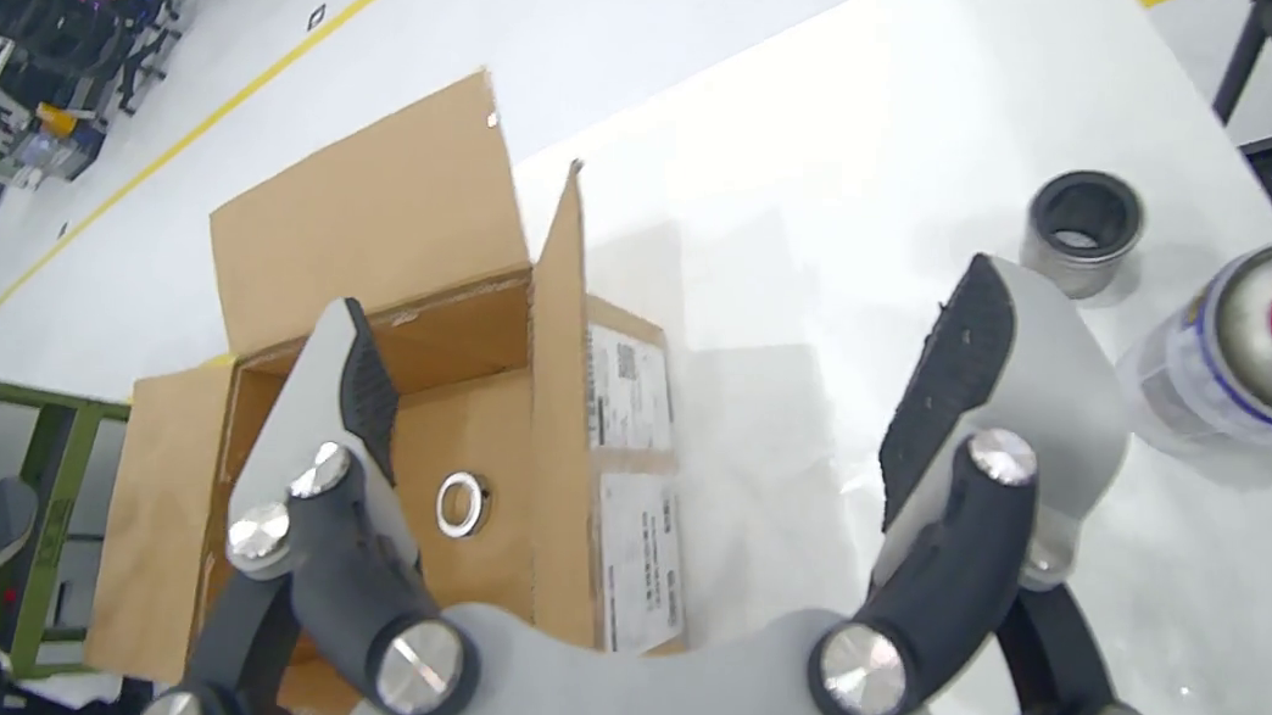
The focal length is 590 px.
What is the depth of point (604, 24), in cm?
155.4
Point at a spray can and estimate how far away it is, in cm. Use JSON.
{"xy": [1256, 347], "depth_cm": 16.7}
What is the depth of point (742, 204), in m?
0.461
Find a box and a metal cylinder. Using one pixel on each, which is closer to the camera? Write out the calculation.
Box: pixel (477, 320), depth ≈ 39.3 cm
Metal cylinder: pixel (1083, 217), depth ≈ 29.5 cm
Depths: 29.5 < 39.3
Closer: metal cylinder
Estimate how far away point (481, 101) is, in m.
0.335
